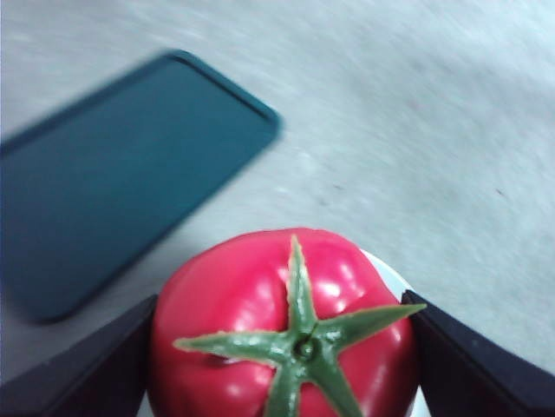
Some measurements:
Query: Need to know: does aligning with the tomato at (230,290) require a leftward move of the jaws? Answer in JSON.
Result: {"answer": true}
